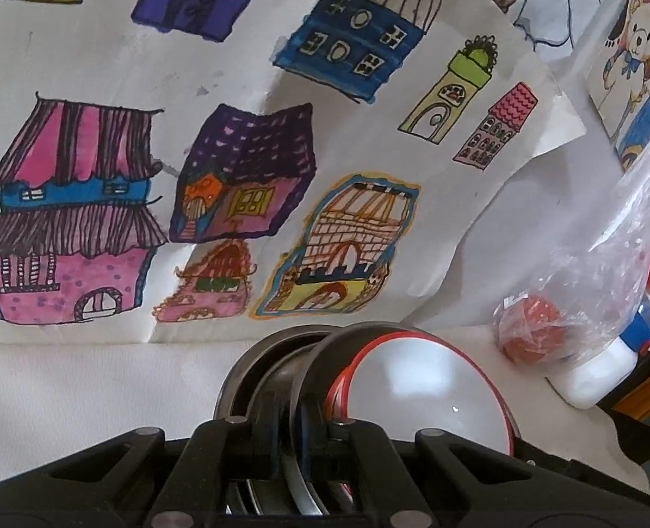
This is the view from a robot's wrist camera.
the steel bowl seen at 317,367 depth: 6.1 inches.
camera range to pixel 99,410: 5.9 inches.
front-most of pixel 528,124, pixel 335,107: Pixel 335,107.
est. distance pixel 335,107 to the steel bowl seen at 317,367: 4.1 inches.
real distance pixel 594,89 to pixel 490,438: 9.7 inches.
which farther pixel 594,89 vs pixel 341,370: Pixel 594,89.
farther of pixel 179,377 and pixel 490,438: Pixel 179,377.
